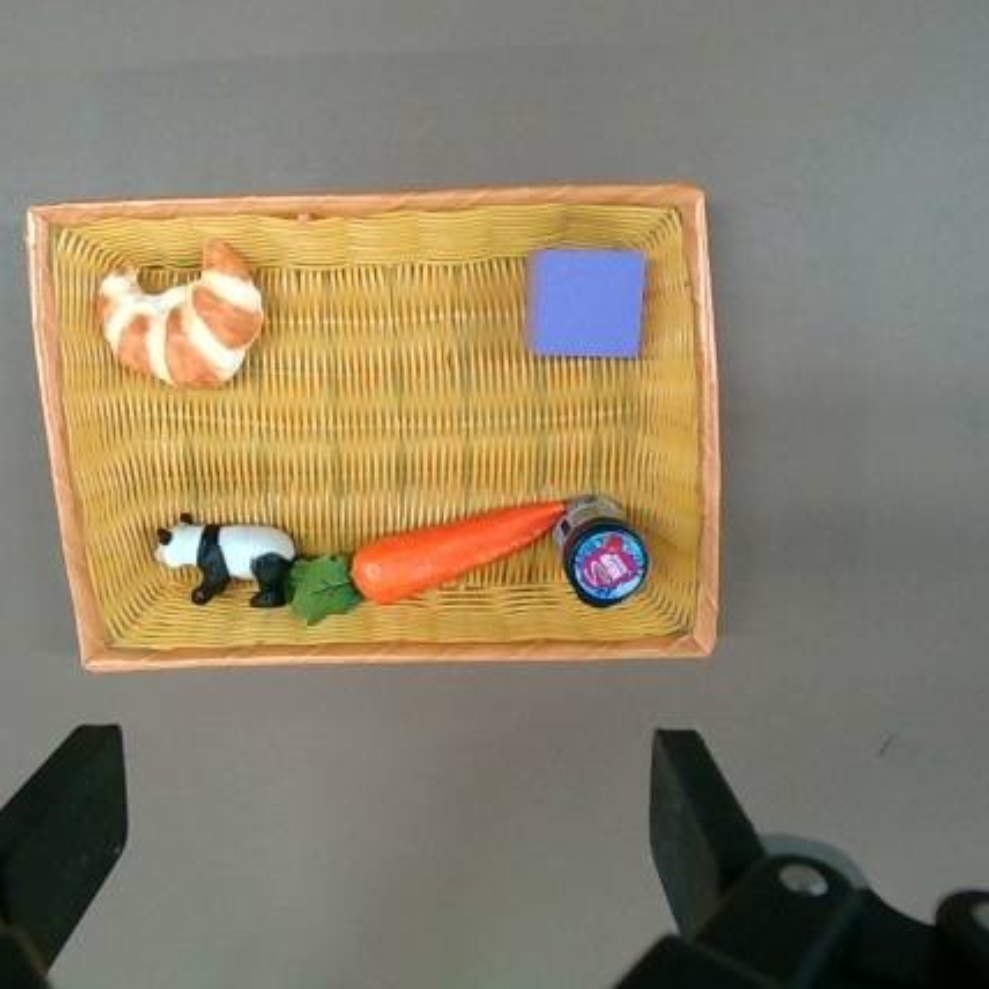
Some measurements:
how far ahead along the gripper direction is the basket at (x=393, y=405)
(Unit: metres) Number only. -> 0.430
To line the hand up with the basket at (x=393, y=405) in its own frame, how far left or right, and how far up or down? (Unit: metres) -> 0.023 left, 0.050 up
